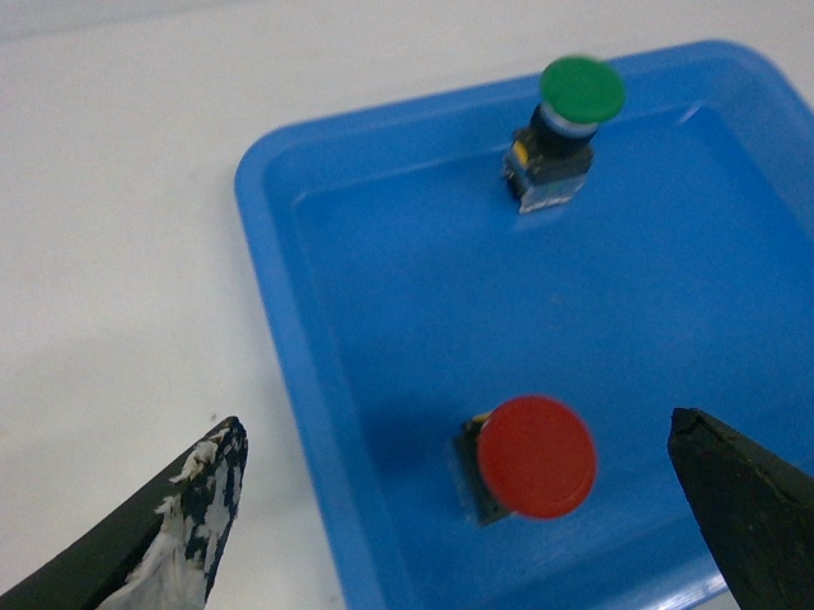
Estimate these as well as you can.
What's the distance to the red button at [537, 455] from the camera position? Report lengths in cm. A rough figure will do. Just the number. 17
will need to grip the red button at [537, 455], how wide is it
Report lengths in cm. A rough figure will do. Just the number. 4
